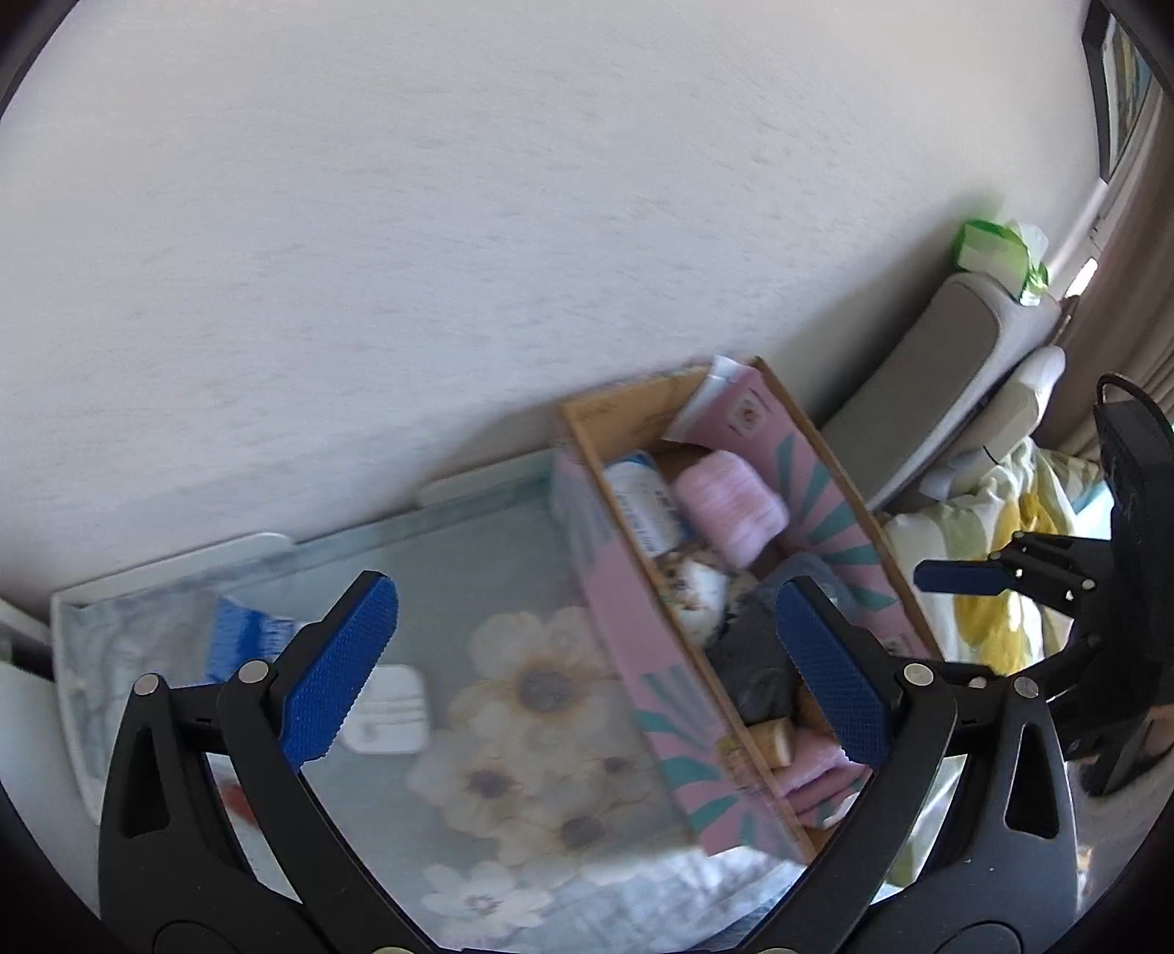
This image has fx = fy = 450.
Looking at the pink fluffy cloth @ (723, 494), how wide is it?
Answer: 7.7 centimetres.
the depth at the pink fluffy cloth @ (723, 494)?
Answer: 30.7 centimetres.
